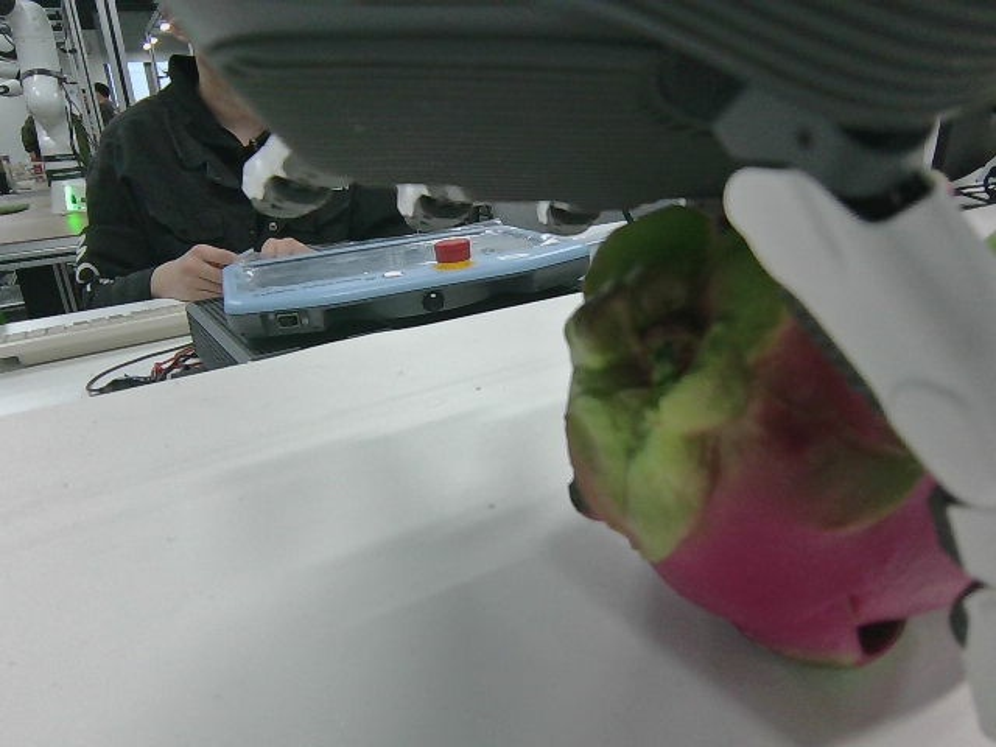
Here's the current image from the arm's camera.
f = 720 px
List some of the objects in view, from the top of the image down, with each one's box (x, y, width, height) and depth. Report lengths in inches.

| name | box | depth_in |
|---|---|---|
| blue control box | [223, 221, 368, 117] | 21.6 |
| white keyboard | [0, 299, 190, 67] | 30.3 |

